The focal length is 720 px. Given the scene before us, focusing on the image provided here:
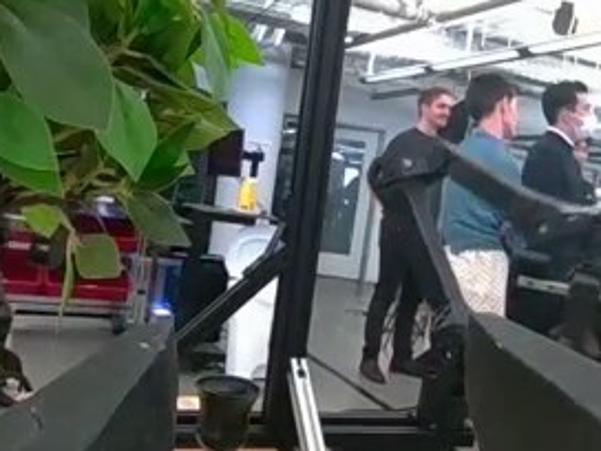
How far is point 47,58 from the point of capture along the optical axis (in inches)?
7.65

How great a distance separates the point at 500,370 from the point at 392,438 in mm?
818

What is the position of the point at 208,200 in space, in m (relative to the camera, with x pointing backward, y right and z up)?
(-3.563, -0.462, 0.127)

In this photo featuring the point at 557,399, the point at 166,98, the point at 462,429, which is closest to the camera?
the point at 557,399

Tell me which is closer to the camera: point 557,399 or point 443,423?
point 557,399

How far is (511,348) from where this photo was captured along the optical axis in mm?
92

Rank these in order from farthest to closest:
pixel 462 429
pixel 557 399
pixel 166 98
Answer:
pixel 462 429
pixel 166 98
pixel 557 399

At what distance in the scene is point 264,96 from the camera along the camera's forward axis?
4.05m

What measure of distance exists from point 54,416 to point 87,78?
0.14 metres

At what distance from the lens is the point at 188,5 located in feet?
0.87

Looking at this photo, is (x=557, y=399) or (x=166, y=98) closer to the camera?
(x=557, y=399)

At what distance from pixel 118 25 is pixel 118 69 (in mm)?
16

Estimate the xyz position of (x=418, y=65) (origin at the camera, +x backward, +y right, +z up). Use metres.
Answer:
(-4.747, 0.768, 1.051)

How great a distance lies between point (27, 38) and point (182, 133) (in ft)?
0.36

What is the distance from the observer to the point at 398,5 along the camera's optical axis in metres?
4.67

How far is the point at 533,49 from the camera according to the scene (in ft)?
15.42

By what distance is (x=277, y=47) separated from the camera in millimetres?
4274

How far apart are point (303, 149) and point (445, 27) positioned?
4.19m

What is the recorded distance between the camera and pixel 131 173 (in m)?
0.22

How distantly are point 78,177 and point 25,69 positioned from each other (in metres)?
0.07

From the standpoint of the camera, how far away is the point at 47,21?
20.1 cm

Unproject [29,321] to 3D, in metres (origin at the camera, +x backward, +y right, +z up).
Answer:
(-3.932, -1.521, -0.539)
